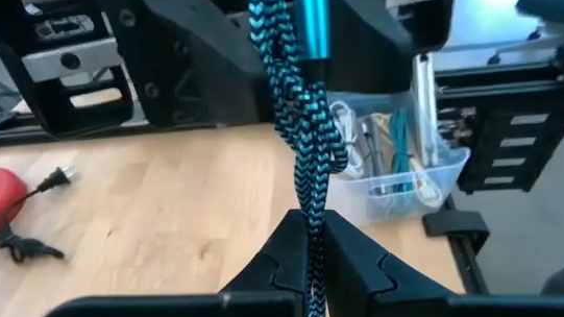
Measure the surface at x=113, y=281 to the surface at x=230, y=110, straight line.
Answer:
approx. 35.6 centimeters
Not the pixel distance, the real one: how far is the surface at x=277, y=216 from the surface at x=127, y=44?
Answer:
approx. 30.5 centimeters
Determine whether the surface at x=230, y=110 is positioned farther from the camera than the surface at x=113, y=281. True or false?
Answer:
false
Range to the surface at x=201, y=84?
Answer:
approx. 9.6 centimeters
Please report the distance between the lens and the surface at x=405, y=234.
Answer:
approx. 35.6 centimeters
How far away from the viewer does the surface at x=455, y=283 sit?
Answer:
approx. 31.1 centimeters
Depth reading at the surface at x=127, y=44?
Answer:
approx. 11.4 centimeters
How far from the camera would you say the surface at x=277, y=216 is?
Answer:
approx. 39.6 centimeters
